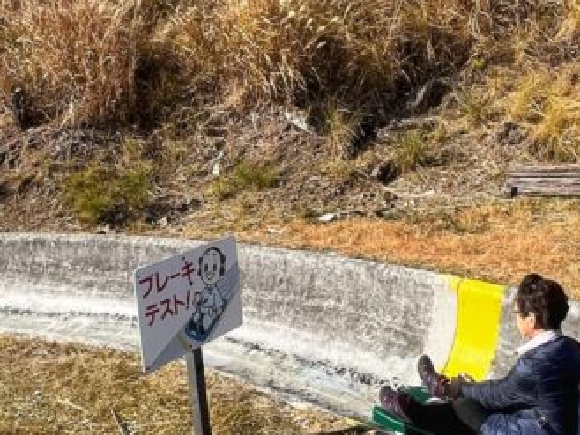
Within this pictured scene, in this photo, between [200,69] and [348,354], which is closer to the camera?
[348,354]

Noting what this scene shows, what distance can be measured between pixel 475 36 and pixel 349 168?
2.24 meters

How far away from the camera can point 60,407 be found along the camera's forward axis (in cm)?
478

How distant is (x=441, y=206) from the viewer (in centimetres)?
660

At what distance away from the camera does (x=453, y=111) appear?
7.76 m

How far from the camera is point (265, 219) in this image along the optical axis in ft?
22.6

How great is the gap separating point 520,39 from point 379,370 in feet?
15.1

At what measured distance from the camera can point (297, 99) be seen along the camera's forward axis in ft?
26.6

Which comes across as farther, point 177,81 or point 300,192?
point 177,81

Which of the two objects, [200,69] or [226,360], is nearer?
[226,360]

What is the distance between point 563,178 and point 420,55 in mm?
2565

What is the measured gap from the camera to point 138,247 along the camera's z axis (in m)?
6.39

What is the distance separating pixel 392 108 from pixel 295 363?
364cm

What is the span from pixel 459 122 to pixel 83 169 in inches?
156

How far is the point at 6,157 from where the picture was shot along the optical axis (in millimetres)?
8815

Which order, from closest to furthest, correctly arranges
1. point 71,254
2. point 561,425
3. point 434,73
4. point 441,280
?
point 561,425 < point 441,280 < point 71,254 < point 434,73

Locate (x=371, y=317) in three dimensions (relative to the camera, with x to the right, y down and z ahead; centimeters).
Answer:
(54, 65, 518)

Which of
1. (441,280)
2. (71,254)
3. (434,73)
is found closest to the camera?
(441,280)

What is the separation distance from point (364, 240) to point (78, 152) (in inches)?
155

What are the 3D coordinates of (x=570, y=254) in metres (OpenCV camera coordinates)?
(1.92, 0.25, 5.25)

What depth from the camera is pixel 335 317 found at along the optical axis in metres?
5.35

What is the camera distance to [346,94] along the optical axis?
8062 millimetres

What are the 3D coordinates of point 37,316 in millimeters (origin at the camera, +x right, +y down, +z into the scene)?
(-2069, 797, 6586)
